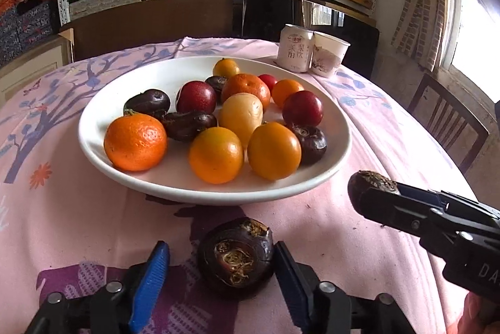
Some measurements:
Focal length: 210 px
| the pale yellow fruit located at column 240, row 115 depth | 5.7 inches |
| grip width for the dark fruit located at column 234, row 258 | 1.5 inches |
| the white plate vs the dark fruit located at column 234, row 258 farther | the white plate |
